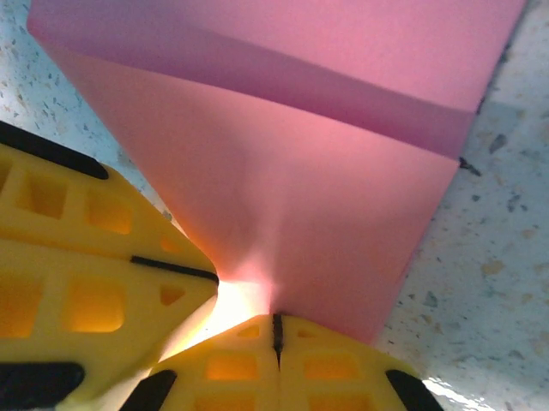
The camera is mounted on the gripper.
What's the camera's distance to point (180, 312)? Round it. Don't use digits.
seven centimetres
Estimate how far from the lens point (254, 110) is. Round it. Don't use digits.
seven centimetres
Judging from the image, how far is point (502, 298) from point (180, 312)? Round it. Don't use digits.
six centimetres
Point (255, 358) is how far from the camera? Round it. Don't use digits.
seven centimetres
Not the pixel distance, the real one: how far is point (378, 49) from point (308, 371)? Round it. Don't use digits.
six centimetres
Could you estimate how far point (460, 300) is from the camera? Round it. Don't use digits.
seven centimetres
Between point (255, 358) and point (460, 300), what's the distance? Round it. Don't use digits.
four centimetres
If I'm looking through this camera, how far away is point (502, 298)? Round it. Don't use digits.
six centimetres
